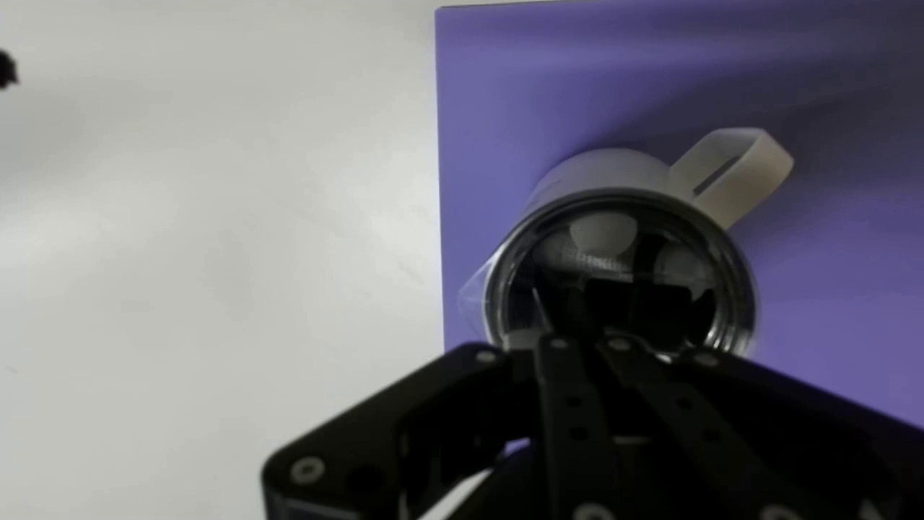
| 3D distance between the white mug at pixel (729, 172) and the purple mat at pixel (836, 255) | 0.121 m. |
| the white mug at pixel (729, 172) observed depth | 0.169 m. |
